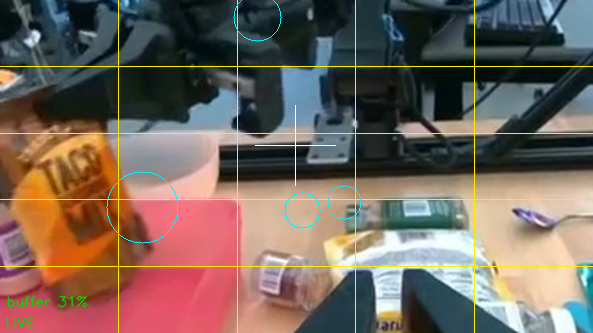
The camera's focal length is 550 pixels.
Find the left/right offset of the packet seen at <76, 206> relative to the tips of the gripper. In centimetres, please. 15.5 left
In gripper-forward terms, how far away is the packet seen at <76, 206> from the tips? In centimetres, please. 19.2
